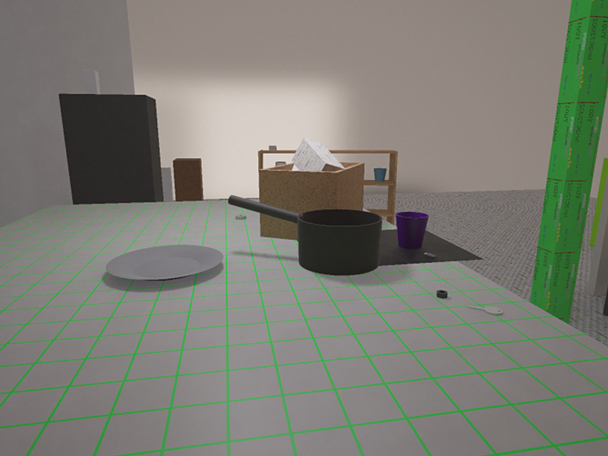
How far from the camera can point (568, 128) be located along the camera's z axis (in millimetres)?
1721

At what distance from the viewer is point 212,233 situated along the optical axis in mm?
1076

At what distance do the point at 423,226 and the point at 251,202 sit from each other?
1.274 ft

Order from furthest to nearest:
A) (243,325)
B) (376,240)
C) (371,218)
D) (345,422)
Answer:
(371,218) → (376,240) → (243,325) → (345,422)

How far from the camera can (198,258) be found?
2.782ft

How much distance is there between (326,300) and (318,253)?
0.432ft

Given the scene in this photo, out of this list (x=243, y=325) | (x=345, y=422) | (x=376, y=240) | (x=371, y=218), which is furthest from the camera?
(x=371, y=218)

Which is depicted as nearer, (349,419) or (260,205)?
(349,419)

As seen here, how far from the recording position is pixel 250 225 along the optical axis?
1.17 meters

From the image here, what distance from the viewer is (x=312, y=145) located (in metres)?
1.04

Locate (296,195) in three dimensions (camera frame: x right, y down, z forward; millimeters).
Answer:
(-18, -79, 986)

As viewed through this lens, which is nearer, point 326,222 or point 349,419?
point 349,419

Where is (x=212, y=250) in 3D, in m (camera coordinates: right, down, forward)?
(-0.194, 0.048, 0.866)

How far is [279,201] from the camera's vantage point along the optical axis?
39.57 inches

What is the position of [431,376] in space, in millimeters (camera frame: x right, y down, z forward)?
(142, 165, 456)

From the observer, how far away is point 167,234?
3.501ft

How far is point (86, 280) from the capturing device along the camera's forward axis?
0.74m

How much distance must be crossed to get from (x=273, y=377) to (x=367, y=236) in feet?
1.23

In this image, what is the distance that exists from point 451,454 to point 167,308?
1.447ft

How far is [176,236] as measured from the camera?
105.2 cm

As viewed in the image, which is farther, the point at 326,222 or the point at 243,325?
the point at 326,222

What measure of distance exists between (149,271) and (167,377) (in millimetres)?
363

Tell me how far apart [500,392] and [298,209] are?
64.3cm
